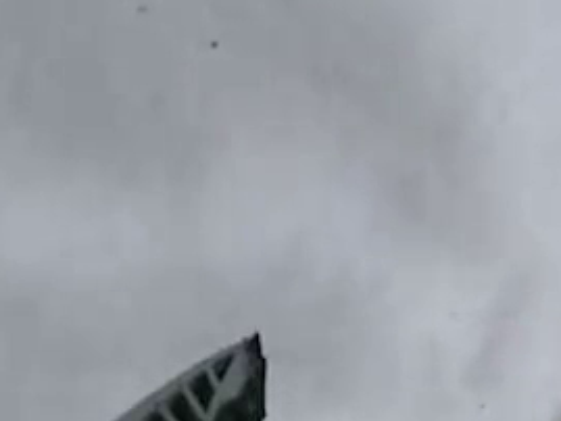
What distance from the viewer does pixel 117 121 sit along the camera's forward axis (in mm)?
148

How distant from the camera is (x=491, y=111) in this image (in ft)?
0.490

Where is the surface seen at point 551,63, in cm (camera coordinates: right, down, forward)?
(4.3, -2.4, 14.9)

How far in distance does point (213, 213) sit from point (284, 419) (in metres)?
0.036

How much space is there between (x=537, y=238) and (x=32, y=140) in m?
0.082

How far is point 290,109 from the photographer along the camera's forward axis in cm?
14.8

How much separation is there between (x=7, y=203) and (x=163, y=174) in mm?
24

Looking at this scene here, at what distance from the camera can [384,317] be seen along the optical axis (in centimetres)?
15.3

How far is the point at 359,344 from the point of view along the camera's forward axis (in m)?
0.153

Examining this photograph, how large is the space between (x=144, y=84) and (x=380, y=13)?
0.038 m

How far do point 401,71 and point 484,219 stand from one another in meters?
0.028

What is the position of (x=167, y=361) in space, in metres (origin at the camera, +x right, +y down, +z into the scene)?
(-0.018, 0.024, 0.152)

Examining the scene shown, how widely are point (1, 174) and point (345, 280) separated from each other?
56mm

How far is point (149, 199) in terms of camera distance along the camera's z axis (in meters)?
0.149

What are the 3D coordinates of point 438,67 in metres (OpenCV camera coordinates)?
(0.025, -0.023, 0.148)

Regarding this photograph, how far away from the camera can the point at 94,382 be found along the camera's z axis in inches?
6.01

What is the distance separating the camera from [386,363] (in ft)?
0.503

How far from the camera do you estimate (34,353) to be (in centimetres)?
15.2
